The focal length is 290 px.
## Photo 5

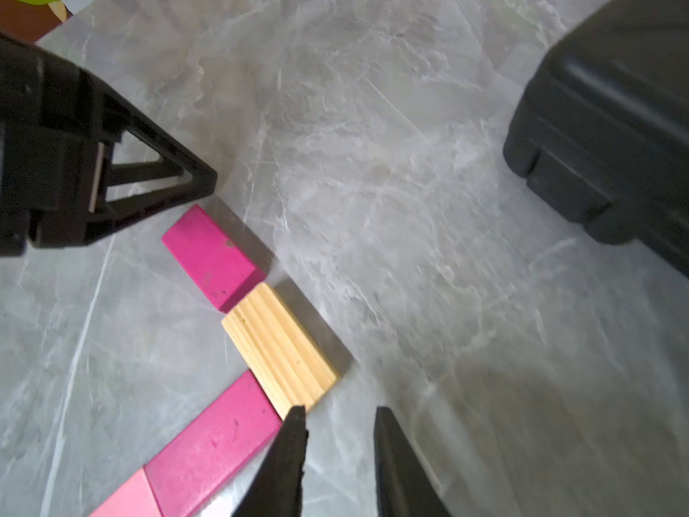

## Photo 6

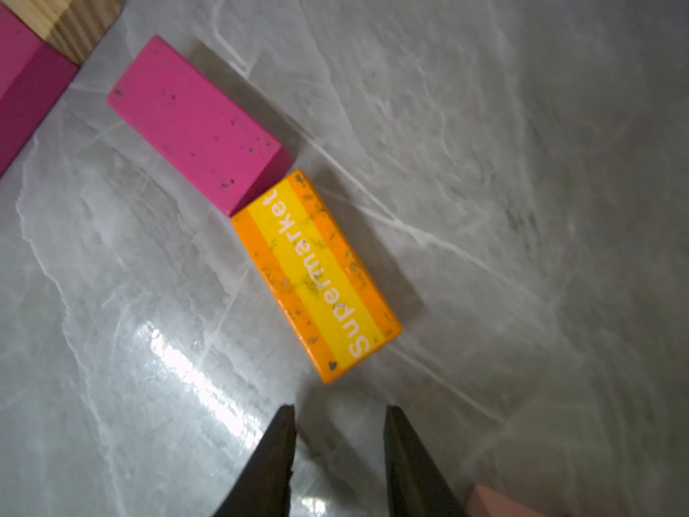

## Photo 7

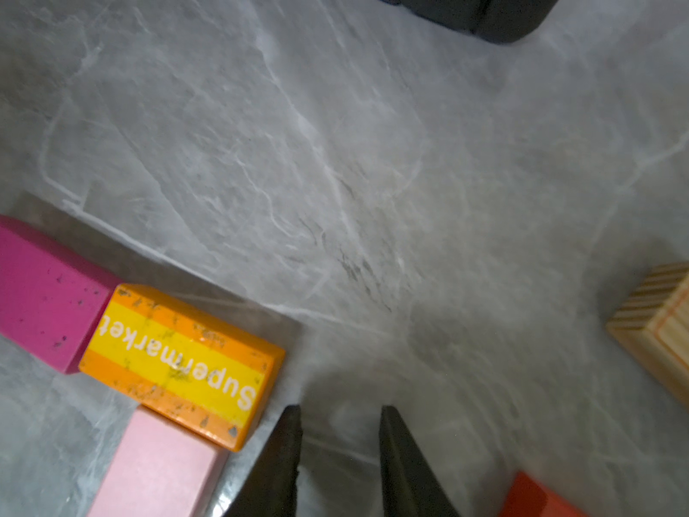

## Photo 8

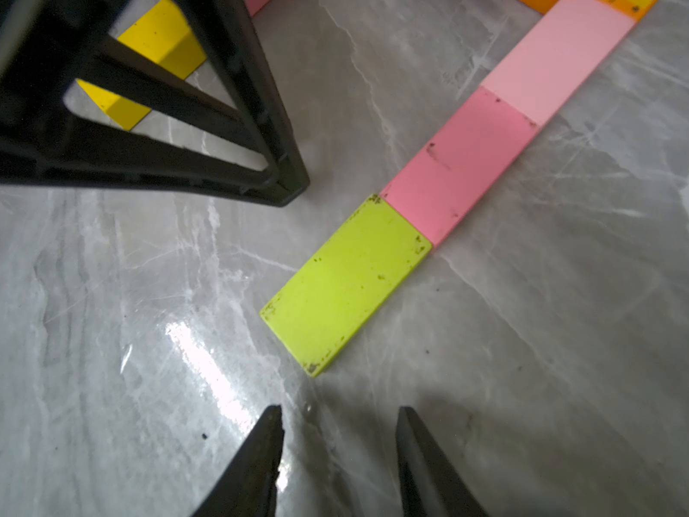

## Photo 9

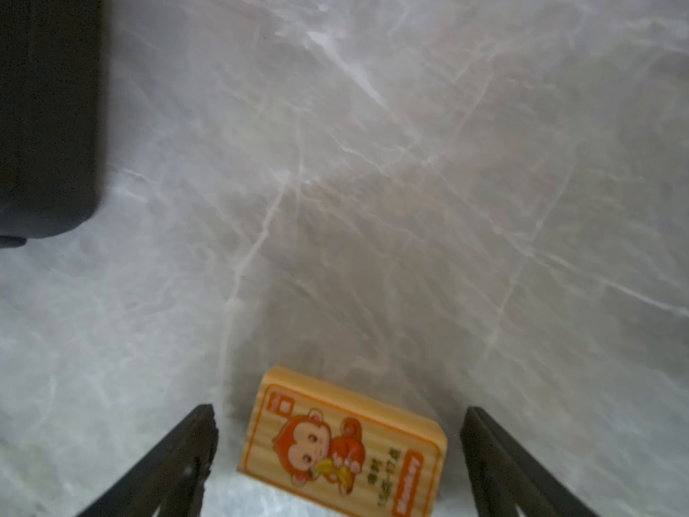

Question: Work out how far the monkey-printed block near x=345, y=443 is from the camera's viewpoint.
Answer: 9.0cm

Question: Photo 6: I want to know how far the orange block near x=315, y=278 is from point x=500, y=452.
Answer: 8.0cm

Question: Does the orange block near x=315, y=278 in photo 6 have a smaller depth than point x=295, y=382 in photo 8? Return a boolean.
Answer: true

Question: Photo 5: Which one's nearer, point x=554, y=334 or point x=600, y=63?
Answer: point x=600, y=63

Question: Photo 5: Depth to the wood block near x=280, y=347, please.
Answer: 13.8cm

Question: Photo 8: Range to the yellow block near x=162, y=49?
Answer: 13.8cm

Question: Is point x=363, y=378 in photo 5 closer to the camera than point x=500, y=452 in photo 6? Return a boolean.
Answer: false

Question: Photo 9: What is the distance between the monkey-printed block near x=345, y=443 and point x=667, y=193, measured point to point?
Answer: 14.0cm

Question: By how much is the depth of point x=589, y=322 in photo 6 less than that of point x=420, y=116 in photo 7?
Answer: 2.1cm

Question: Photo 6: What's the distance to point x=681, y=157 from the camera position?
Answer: 9.7cm

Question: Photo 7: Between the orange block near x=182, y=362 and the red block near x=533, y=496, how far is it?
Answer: 11.2cm

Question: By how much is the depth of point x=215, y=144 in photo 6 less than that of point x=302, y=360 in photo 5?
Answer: 4.0cm

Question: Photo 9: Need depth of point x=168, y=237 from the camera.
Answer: 11.5cm

